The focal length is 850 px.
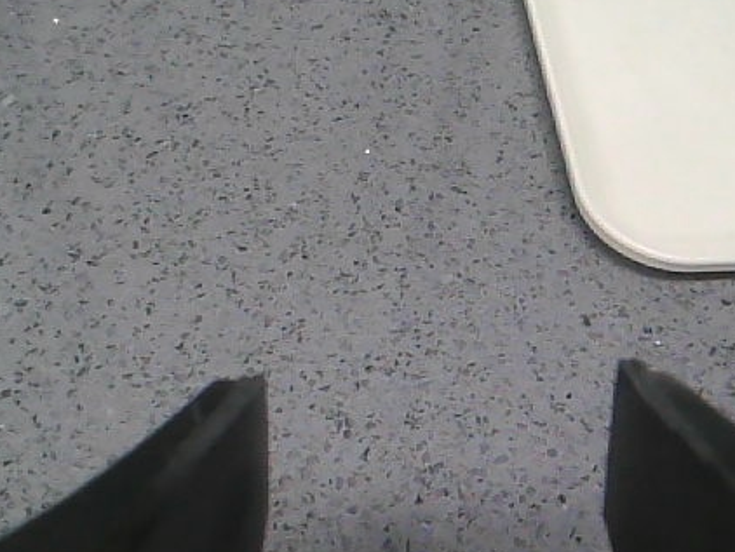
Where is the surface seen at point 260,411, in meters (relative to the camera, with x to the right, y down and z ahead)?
(-0.013, 0.017, 0.111)

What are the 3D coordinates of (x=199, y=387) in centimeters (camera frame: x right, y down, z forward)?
(-4.9, 3.3, 25.9)

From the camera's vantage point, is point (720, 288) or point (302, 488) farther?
point (720, 288)

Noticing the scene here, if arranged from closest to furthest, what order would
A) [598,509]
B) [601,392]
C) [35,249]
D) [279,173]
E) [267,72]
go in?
[598,509]
[601,392]
[35,249]
[279,173]
[267,72]

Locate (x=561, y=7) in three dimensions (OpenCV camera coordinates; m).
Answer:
(0.083, -0.115, 0.358)

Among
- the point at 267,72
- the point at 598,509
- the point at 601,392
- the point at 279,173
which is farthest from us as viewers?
the point at 267,72

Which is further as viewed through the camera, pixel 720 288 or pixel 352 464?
pixel 720 288

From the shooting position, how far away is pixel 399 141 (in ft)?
1.030

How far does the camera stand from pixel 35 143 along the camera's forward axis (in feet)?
1.004

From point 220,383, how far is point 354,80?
0.240 meters

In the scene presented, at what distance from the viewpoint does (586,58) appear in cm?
34.2

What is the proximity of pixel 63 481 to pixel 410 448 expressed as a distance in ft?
0.308

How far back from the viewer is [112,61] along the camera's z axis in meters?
0.329

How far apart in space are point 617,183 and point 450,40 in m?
0.094

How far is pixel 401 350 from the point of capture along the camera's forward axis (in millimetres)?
267

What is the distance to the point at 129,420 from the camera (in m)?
0.252

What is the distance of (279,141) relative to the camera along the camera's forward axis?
12.27 inches

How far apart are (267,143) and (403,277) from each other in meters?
0.074

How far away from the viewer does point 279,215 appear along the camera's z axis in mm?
294

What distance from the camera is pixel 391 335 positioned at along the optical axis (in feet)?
0.885

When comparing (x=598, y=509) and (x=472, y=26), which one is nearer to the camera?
(x=598, y=509)

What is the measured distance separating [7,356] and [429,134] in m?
0.157

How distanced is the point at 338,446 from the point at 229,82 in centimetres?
15.1
